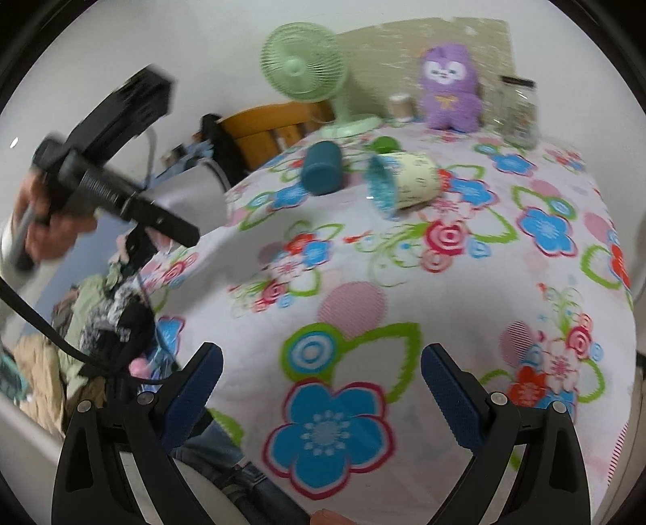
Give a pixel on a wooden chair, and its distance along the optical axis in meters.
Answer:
[267, 129], 0.840 meters

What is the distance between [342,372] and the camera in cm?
16.9

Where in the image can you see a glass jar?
(519, 113)

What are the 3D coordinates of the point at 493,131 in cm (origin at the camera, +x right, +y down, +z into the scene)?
(37.4, -31.4, 37.5)

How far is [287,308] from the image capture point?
0.743 feet

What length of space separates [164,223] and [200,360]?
0.117m

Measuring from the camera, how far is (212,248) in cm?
35.5

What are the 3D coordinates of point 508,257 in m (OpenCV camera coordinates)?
(0.171, -0.017, 0.182)

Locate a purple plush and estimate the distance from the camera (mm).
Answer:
(448,89), 349 mm

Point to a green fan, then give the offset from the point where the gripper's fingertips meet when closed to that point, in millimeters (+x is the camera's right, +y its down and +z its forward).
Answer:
(303, 69), offset (-41, -476, 264)

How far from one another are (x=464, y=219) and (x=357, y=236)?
0.121 meters

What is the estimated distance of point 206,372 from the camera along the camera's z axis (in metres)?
0.090

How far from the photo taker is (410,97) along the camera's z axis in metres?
0.479

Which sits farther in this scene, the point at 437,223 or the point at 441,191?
the point at 441,191

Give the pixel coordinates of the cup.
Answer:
(190, 194)

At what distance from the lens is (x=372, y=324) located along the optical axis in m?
0.188

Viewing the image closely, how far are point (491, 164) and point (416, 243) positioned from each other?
22.9 cm

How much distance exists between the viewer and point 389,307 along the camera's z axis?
0.194 m

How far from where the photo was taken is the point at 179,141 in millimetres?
1147

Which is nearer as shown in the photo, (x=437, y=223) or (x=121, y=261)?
(x=437, y=223)

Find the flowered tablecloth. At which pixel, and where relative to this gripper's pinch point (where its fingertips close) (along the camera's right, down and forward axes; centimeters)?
[404, 283], offset (6.9, -3.0, 7.5)

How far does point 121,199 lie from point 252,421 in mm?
181
